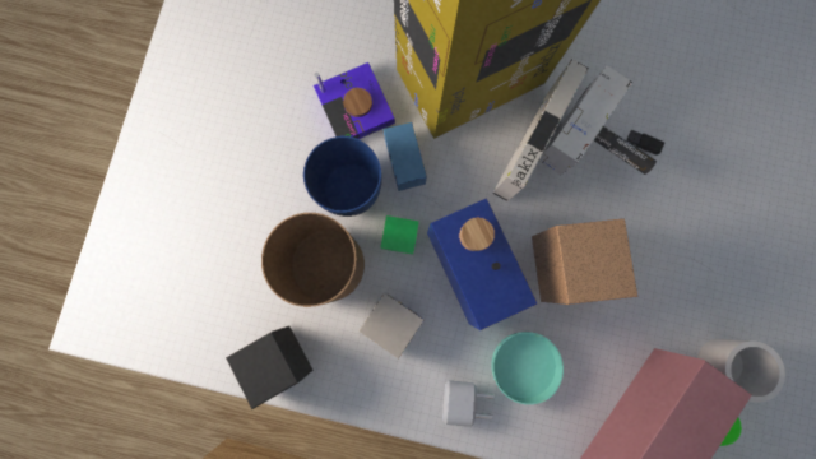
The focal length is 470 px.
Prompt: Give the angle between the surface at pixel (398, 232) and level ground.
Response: Approx. 0°.

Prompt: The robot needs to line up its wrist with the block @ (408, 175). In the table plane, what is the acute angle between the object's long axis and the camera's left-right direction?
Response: Approx. 75°.

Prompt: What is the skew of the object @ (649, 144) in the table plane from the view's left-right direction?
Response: Approx. 25°.

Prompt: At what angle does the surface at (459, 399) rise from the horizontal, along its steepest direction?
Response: Approx. 1°.

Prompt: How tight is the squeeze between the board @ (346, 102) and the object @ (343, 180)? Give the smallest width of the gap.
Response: Approx. 0.7 in.

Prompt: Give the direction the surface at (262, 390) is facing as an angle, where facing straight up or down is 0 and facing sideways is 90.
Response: Approx. 0°.

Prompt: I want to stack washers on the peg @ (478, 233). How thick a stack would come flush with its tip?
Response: Approx. 0.6 in.

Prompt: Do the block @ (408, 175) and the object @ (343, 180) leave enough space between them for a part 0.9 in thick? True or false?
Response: False.

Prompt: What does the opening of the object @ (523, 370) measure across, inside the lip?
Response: Approx. 2.6 in.

